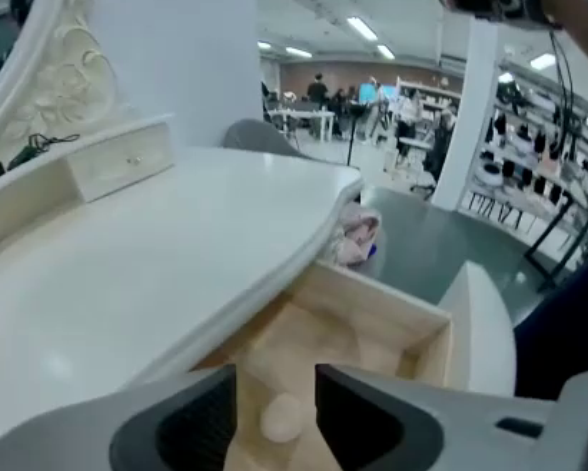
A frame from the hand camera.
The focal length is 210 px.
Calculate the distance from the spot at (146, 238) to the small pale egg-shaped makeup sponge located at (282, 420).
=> around 228mm
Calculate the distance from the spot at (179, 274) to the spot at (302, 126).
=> around 5846mm
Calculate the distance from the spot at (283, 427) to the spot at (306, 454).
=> around 35mm
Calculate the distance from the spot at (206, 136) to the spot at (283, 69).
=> around 5880mm
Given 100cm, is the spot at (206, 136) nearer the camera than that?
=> yes
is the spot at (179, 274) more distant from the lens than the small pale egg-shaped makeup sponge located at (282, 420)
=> no
